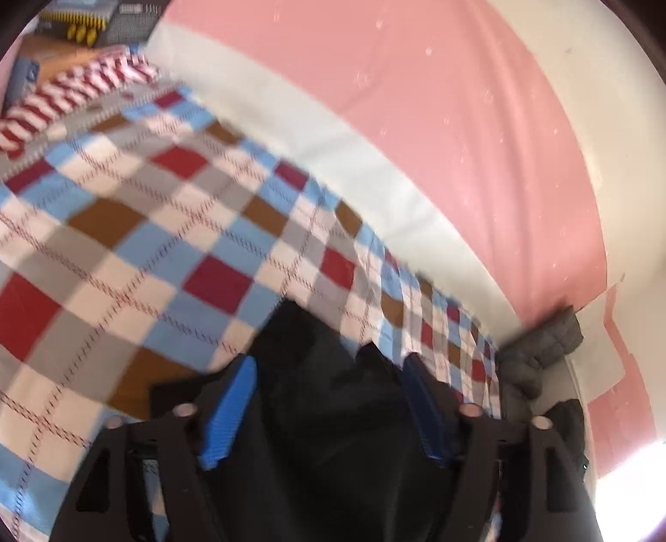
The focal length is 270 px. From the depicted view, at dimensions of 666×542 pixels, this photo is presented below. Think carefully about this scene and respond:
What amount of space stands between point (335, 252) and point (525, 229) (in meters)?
0.529

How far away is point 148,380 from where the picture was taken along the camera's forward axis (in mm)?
172

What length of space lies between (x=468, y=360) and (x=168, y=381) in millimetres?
769

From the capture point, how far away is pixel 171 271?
244 millimetres

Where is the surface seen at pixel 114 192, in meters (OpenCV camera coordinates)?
(-0.250, -0.096, 0.217)

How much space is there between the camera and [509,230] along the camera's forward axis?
58.1cm

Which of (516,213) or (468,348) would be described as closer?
(516,213)

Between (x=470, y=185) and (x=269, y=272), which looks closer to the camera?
(x=269, y=272)

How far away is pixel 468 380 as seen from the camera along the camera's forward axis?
0.642 m

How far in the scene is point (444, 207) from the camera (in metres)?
0.569

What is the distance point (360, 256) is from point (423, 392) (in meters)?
0.445

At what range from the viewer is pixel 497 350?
0.911 metres

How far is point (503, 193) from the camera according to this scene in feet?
1.703

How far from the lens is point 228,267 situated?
303 mm

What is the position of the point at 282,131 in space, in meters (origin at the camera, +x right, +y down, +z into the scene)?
(-0.101, -0.286, 0.478)

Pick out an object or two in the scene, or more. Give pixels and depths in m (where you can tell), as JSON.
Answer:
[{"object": "checked bedspread", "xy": [167, 232], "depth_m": 0.257}, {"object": "grey padded coat", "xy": [539, 352], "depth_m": 0.789}, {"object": "black garment", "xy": [330, 403]}]

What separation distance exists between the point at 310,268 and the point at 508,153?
0.506m

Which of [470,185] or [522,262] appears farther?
[522,262]
